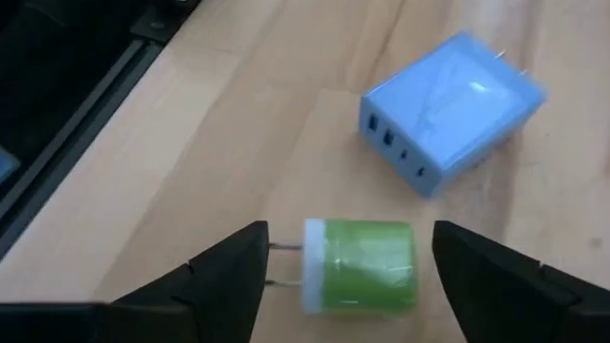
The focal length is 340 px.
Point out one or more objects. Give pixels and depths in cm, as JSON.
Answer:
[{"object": "light blue charger block", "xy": [452, 110], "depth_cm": 12.2}]

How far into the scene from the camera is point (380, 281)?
0.318 feet

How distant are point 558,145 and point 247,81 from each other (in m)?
0.145

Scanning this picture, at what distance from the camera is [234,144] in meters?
0.156

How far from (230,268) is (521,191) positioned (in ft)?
0.401

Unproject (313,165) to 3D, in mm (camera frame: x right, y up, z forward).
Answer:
(4, 3, 148)

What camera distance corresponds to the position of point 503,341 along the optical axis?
0.228 feet

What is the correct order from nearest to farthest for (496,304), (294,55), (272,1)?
1. (496,304)
2. (294,55)
3. (272,1)

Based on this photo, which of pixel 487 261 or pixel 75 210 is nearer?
pixel 487 261

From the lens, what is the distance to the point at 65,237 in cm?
14.2

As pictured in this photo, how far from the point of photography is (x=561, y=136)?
0.145 meters

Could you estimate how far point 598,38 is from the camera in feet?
0.554

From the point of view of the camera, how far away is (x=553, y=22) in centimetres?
17.6

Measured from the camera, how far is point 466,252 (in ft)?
0.268

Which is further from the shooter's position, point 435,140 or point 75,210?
point 75,210

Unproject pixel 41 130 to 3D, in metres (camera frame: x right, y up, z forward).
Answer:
(-0.262, 0.041, 0.348)

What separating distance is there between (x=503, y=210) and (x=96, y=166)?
0.175 meters

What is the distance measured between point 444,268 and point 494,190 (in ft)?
0.200
